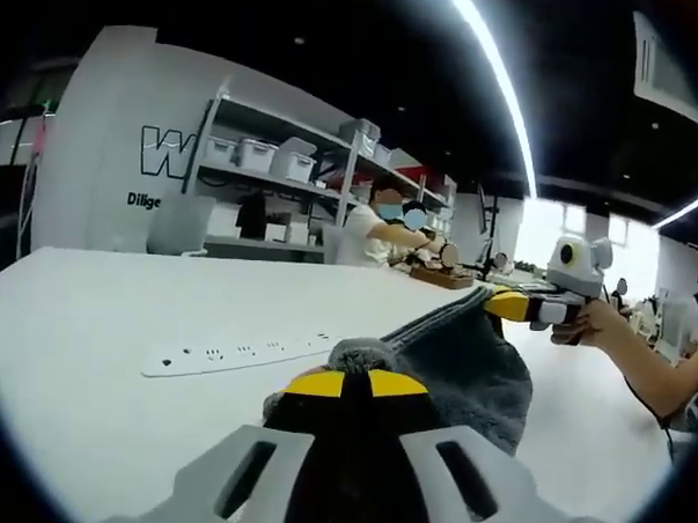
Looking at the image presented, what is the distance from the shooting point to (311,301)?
535 millimetres

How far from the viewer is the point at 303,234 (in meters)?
2.547

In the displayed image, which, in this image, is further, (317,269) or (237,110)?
(237,110)

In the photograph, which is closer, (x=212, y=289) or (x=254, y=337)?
(x=254, y=337)

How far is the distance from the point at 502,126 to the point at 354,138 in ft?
7.346

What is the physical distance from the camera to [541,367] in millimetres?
315

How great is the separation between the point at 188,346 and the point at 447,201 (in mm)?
4922

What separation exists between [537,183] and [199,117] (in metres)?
6.061

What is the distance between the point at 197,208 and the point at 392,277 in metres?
1.286

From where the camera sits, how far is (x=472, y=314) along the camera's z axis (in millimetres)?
209

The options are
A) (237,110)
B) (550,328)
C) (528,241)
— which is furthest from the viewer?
(528,241)

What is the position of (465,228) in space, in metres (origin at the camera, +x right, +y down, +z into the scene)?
(2.771, -0.787, 5.325)

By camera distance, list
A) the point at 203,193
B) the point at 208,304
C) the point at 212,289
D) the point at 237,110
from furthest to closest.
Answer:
the point at 203,193
the point at 237,110
the point at 212,289
the point at 208,304

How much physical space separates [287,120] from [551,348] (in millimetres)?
2278

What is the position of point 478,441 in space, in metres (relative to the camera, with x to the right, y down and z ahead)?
(0.039, 0.055, 0.051)

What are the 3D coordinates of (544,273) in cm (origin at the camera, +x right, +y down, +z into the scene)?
(291.7, 17.8, 280.2)

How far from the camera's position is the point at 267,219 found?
2593 mm

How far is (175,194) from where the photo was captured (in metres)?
1.335

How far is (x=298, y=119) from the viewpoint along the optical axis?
2560mm

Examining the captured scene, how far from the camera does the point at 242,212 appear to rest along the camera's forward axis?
2.114 metres

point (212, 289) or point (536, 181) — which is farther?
point (536, 181)

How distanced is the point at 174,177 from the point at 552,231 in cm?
670.2

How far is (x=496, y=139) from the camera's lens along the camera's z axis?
3.022 meters
